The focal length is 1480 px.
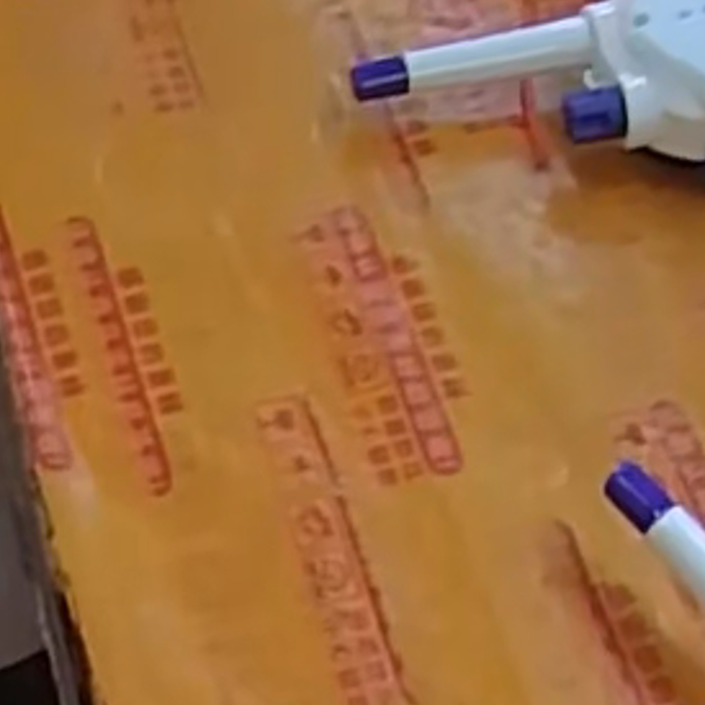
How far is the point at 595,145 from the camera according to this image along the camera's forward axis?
37.8 centimetres

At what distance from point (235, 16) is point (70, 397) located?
0.131m

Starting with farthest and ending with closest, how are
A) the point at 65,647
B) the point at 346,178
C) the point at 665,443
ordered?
1. the point at 346,178
2. the point at 665,443
3. the point at 65,647

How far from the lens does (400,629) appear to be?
1.008 feet

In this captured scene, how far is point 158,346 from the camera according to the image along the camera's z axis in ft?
1.140

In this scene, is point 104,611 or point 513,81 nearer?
point 104,611

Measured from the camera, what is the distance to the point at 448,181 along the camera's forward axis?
0.383 m

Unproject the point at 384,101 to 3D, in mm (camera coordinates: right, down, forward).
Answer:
(9, -65, 389)

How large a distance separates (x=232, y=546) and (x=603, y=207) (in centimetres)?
13.1

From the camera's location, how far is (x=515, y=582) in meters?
0.313

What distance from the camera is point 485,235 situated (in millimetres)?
370

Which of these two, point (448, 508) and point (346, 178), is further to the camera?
point (346, 178)

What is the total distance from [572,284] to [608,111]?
0.144 ft

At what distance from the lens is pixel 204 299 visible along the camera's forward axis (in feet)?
1.181

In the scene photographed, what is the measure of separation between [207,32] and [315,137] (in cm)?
5.0

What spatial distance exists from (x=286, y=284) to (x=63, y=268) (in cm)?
5.3

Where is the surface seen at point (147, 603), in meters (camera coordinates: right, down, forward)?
(-0.043, 0.053, 0.310)

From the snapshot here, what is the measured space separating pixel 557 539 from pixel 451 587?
1.04 inches

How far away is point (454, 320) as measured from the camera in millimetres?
354

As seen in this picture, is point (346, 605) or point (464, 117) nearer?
point (346, 605)

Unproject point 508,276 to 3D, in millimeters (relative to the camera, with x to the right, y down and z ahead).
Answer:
(38, -18, 361)

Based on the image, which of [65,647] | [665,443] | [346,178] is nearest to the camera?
[65,647]

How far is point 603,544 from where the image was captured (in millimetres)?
318
